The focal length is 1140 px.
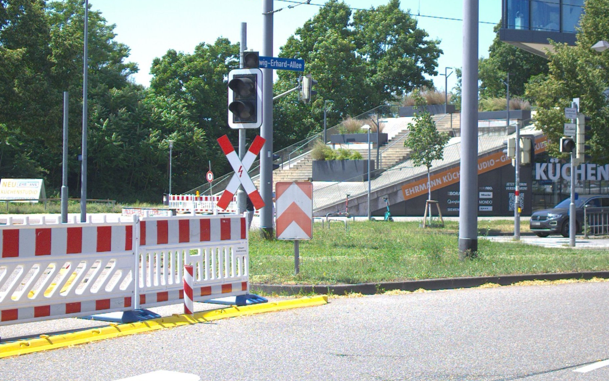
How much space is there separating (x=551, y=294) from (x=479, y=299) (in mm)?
1579

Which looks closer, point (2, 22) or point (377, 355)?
point (377, 355)

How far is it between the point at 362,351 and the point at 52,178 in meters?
68.4

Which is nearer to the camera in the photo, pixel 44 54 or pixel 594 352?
pixel 594 352

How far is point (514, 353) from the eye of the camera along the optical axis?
416 inches

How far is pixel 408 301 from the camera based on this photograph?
14.4 metres

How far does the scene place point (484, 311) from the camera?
13575 millimetres

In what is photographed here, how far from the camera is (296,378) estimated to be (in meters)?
8.81

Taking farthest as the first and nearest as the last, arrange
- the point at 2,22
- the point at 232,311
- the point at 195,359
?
the point at 2,22
the point at 232,311
the point at 195,359

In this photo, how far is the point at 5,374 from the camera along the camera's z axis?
334 inches

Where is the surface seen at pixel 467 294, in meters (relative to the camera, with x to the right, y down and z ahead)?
(2.22, 1.41, 15.53)

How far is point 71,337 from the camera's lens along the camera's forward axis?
9.95 meters

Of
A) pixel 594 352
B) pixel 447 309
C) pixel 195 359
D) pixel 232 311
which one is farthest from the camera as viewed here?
pixel 447 309

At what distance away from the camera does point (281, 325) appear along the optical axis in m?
11.7

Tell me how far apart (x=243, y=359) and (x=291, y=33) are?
1925cm

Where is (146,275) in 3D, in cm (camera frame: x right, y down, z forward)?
(-244, 131, 1755)

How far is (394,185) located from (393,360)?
54.0 metres

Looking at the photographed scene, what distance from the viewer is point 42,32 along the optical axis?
44.5 meters

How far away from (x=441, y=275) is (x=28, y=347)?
7.93 meters

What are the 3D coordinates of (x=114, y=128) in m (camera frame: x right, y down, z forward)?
(-7.12, -2.29, 42.63)

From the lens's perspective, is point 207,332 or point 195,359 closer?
point 195,359

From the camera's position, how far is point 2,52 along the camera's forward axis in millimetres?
43963

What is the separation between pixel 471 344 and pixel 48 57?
112 feet
